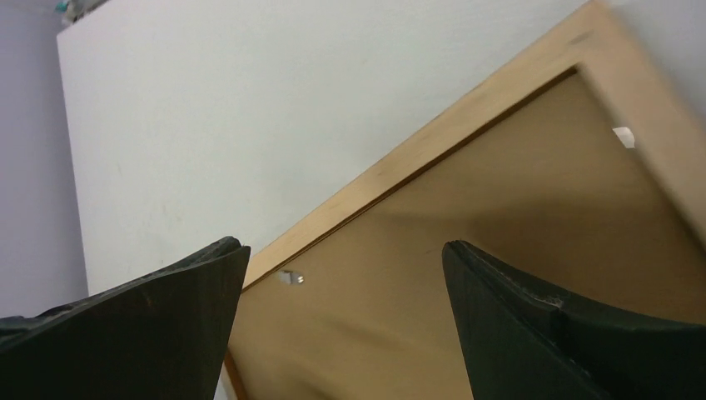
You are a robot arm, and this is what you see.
<question>So how far away from us is the backing at <499, 217> in this picture (inches)? Tell me briefly.</question>
<answer>Depth: 6.1 inches.</answer>
<question>How far away from the viewer does point <146, 328> sit (inches)? Tell me briefly.</question>
<answer>Looks like 3.1 inches.</answer>
<question>In this picture, how far from the camera is the moulding at <466, 108> (inches)? Tell me briefly.</question>
<answer>Somewhere near 5.8 inches.</answer>
<question>what depth is point <403, 74> at
Answer in inches. Tell me briefly.</question>
<answer>Depth: 7.1 inches.</answer>
<question>Of point <194, 42> and point <313, 74>, which lies nearer to the camera? Tell me briefly.</question>
<answer>Point <313, 74>, I think.</answer>
<question>Checking: how far is point <285, 51> from my camera right now (inches)? Tell me briefly.</question>
<answer>Close to 9.1 inches.</answer>
